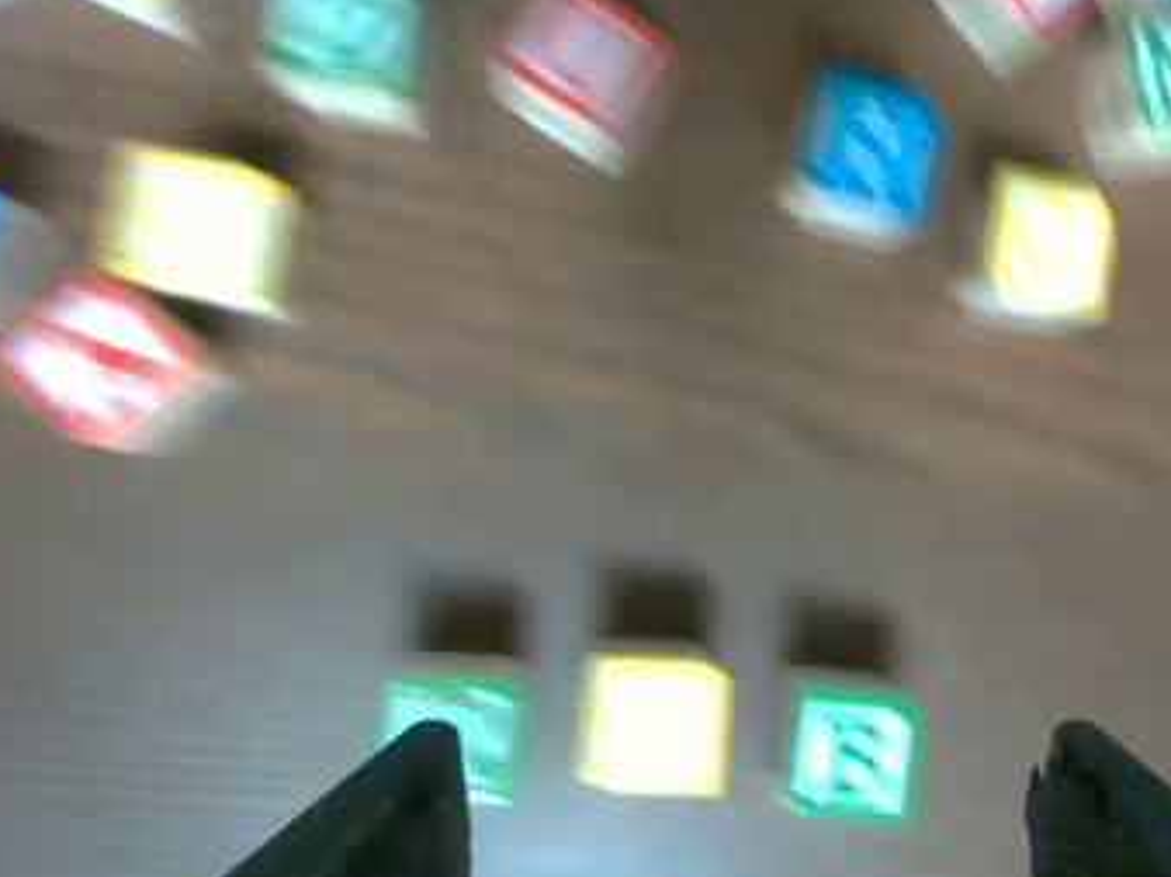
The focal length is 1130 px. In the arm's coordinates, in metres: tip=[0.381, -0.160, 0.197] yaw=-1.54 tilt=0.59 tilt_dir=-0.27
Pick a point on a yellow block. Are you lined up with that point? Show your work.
Yellow block: pixel (653, 698)
Where the gripper would land: (589, 594)
Offset right in the picture ~ 0.013 m
Offset up in the picture ~ -0.021 m
Picture right, in the arm's axes = (cos(yaw), sin(yaw)) = (cos(-1.54), sin(-1.54)) = (0.031, -1.000)
Picture up, in the arm's axes = (-sin(yaw), cos(yaw)) = (1.000, 0.031)
Move = offset right * picture right + offset up * picture up = 0.013 * (0.031, -1.000) + (-0.021) * (1.000, 0.031) = (-0.021, -0.014) m
Target = tip + move = (0.381, -0.160) + (-0.021, -0.014) = (0.360, -0.174) m
Length of the move = sqrt((-0.021)**2 + (-0.014)**2) = 0.025 m
Lined up (within 0.02 m)? 0.025 >= 0.02, so no
